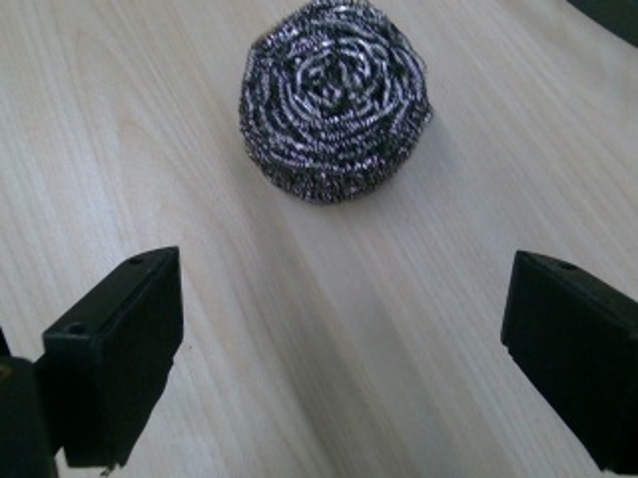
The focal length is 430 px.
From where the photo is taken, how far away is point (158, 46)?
16.7 cm

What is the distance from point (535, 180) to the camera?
0.159 m

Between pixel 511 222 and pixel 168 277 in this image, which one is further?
pixel 511 222

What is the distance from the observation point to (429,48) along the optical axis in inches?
6.61

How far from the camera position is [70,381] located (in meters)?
0.062

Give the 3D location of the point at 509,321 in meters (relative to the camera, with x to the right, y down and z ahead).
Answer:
(0.041, 0.018, 0.095)

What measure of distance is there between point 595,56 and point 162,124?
0.545ft

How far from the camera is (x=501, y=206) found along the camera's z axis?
15.8cm

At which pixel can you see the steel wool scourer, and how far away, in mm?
(333, 96), 122 mm

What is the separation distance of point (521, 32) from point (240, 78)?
0.110 meters

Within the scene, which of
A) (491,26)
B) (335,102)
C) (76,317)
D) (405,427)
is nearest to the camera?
(76,317)

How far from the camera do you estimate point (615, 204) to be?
0.158m

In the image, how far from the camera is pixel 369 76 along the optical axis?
123 mm

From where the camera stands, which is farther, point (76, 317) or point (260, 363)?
point (260, 363)

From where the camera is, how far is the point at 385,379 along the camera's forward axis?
14.7 centimetres

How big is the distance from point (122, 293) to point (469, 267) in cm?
11.8

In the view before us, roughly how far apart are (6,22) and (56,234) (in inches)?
3.59

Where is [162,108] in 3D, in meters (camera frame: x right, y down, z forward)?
(-0.060, -0.050, 0.162)
